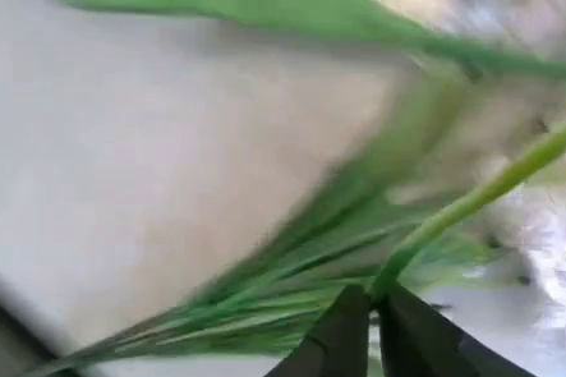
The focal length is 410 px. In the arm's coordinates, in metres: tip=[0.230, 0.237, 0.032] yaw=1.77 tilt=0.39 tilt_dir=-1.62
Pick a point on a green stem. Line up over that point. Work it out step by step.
Green stem: pixel (512, 173)
Where the gripper would land: (394, 273)
Offset right in the image ≈ 0.030 m
Offset up in the image ≈ 0.032 m
Image right, in the arm's axes = (cos(yaw), sin(yaw)) = (cos(1.77), sin(1.77)) = (-0.198, 0.980)
Image up, in the arm's axes = (-sin(yaw), cos(yaw)) = (-0.980, -0.198)
Move = offset right × image right + offset up × image up = 0.030 × (-0.198, 0.980) + 0.032 × (-0.980, -0.198) = (-0.037, 0.023) m
Target = tip + move = (0.230, 0.237) + (-0.037, 0.023) = (0.193, 0.260) m
Distance to move = √((-0.037)² + 0.023²) = 0.044 m
Lined up before the move (within 0.02 m)? 0.044 ≥ 0.02, so no
